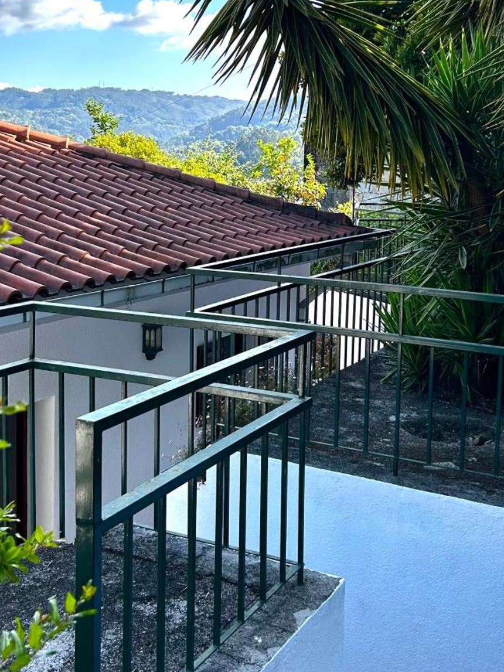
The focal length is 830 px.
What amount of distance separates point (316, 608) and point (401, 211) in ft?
17.3

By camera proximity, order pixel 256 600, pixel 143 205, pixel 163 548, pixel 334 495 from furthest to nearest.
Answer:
pixel 143 205
pixel 334 495
pixel 256 600
pixel 163 548

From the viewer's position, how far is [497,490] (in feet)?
16.7

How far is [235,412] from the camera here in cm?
655

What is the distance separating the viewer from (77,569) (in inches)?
82.0

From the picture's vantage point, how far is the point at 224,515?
124 inches

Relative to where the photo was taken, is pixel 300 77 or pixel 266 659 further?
pixel 300 77

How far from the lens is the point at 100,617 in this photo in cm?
239

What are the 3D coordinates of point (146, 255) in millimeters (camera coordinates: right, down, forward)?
(-951, -737, 7489)

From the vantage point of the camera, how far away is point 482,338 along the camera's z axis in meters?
7.25

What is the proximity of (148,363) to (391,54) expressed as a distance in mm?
6077

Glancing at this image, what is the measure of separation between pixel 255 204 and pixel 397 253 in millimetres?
4228

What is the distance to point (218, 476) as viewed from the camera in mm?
3006

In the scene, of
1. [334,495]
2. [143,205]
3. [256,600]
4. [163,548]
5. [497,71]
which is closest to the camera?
[163,548]

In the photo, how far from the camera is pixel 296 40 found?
277 inches

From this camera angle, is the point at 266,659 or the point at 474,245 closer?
the point at 266,659

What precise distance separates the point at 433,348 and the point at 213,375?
2.94 metres

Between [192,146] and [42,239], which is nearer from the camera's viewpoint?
[42,239]

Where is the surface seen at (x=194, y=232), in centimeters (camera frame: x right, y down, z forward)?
(-63, -114, 900)

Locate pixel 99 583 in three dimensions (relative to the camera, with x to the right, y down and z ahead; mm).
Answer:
(-374, 604, 2116)

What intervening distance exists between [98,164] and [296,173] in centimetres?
1901

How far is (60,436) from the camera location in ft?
11.2

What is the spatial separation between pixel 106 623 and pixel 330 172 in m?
11.6
